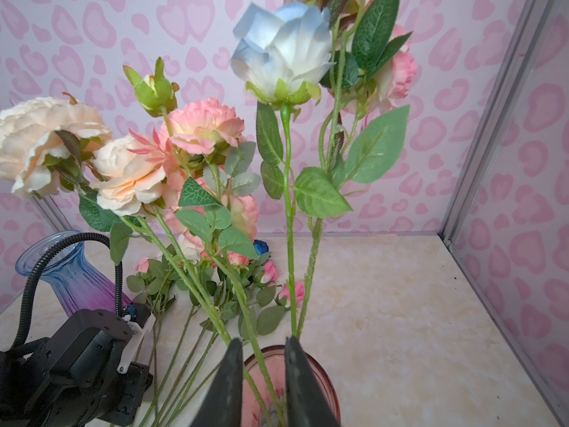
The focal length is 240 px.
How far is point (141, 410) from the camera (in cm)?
40.2
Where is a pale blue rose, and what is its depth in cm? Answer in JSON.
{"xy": [281, 52], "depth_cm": 15.0}
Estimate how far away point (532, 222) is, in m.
0.428
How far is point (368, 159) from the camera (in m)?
0.169
